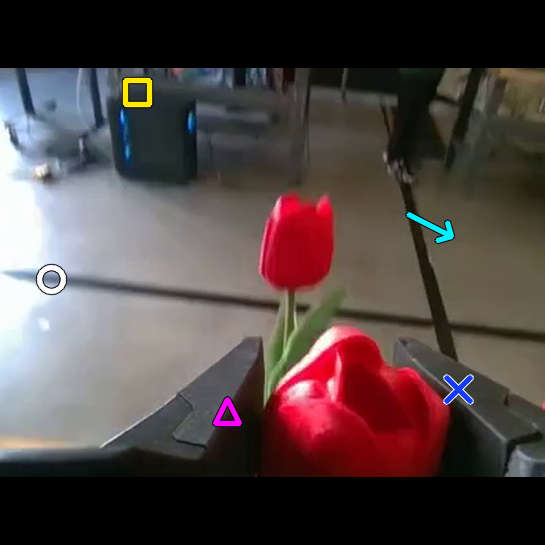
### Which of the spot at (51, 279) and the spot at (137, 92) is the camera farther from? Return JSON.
{"result": "spot at (137, 92)"}

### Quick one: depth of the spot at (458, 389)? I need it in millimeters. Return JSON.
{"result_mm": 75}

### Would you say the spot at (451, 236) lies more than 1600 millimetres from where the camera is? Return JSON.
{"result": true}

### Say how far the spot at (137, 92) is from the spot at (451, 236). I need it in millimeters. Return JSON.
{"result_mm": 2007}

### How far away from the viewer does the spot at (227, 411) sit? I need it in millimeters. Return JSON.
{"result_mm": 68}

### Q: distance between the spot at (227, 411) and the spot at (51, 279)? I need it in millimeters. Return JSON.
{"result_mm": 2206}

